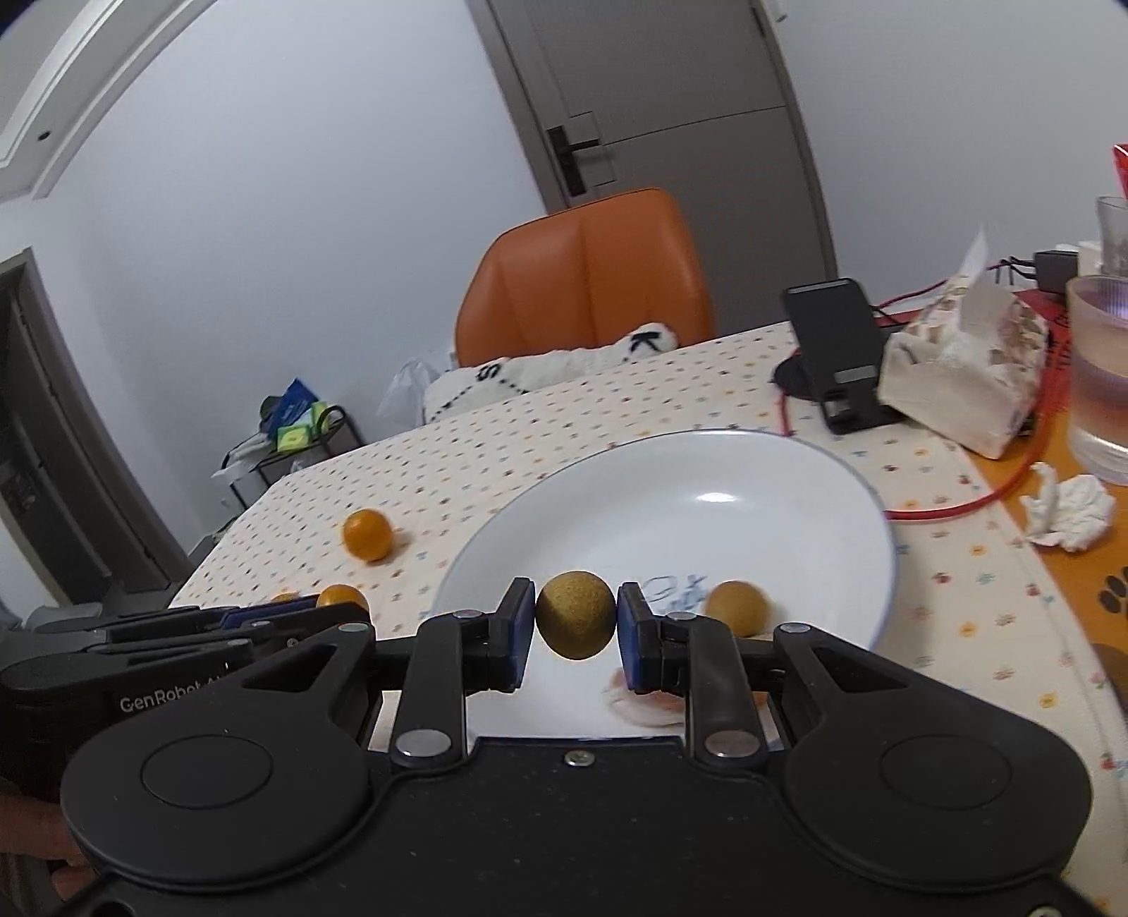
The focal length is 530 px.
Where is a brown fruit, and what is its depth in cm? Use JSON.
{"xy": [575, 616], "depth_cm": 12.3}
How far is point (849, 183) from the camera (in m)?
1.19
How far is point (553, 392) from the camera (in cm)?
53.8
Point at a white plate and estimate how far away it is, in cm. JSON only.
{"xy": [875, 508], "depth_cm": 19.2}
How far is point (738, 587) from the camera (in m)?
0.20
